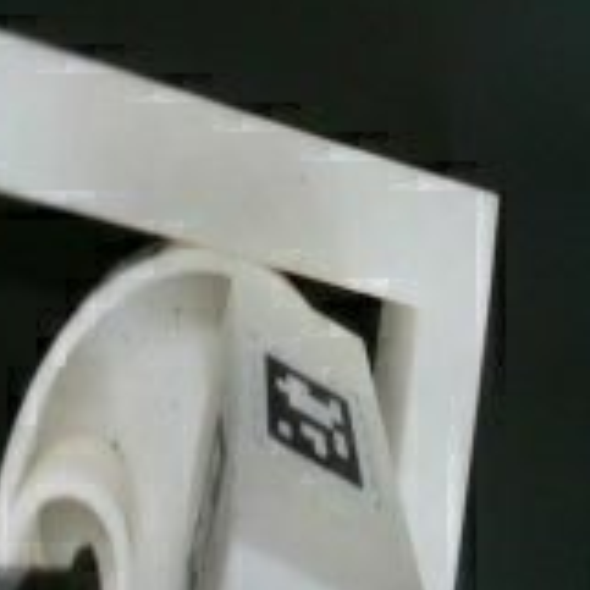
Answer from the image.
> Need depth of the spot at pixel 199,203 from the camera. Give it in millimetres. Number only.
143
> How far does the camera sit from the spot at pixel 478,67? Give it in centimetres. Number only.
18.3
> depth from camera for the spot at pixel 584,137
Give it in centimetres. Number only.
19.1
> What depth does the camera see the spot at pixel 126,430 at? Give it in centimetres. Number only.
16.6
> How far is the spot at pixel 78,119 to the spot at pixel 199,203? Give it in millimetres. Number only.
30
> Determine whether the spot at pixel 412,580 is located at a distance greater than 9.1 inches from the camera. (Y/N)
N
